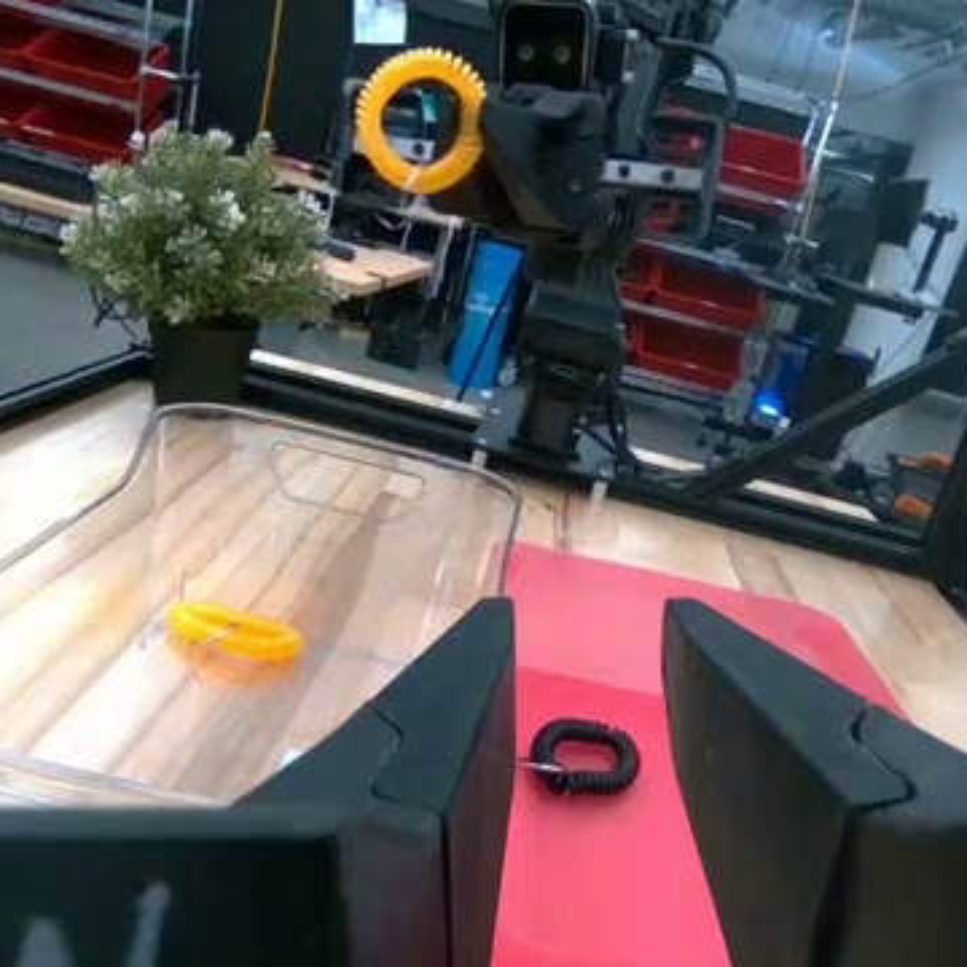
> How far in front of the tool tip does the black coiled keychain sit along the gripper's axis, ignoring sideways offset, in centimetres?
22.1
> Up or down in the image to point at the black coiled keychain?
down
